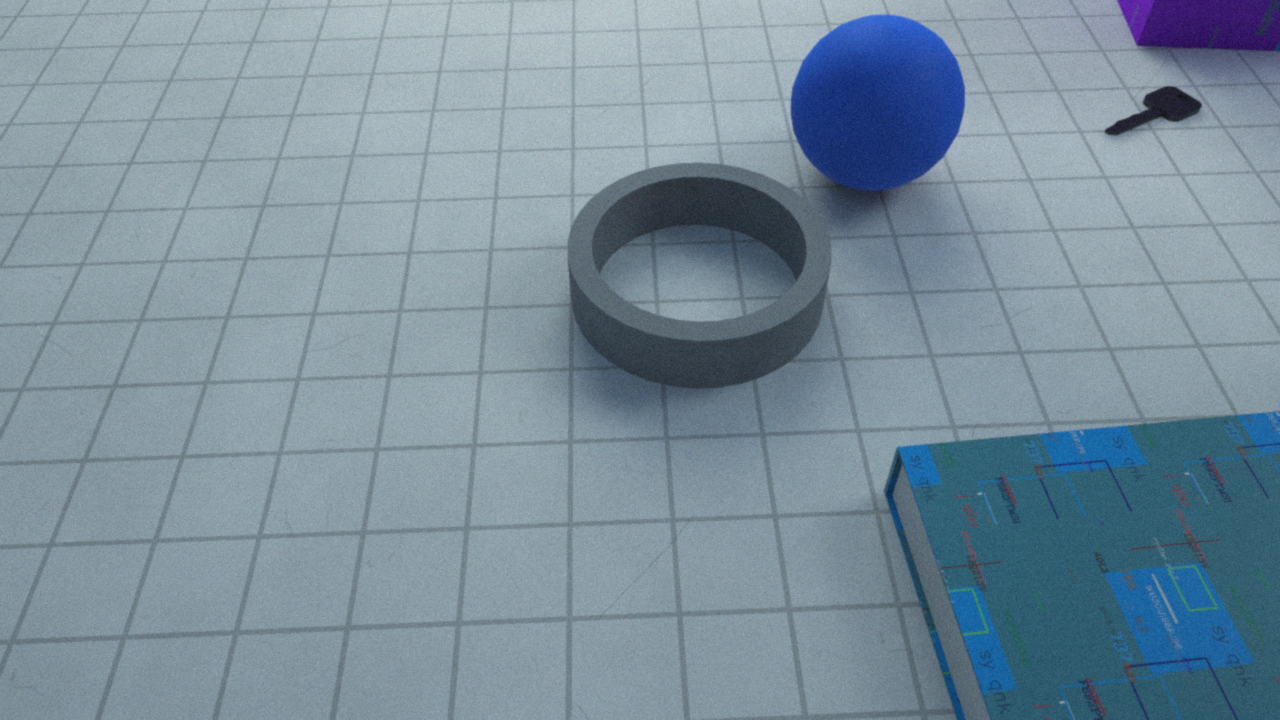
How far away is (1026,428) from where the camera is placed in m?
0.33

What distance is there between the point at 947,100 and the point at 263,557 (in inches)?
11.10

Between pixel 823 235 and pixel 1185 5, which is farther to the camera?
pixel 1185 5

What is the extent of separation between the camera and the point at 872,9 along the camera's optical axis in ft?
1.66

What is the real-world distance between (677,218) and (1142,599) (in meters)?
0.21

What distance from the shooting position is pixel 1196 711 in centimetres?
24.3

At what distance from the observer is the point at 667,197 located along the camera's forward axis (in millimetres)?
387

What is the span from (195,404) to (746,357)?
18.7 centimetres

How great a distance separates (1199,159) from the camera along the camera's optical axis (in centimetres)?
42.4

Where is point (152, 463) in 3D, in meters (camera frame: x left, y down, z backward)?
(0.158, 0.033, -0.325)

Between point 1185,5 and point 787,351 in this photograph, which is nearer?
point 787,351

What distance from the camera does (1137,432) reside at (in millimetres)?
299

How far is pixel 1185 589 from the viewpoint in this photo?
26.5 cm

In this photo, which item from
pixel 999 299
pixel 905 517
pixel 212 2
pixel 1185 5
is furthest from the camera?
pixel 212 2

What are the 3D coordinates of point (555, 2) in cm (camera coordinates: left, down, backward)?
(4.3, -18.3, -51.5)

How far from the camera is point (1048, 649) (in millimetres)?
254

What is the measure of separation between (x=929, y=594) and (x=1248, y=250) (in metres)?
0.21
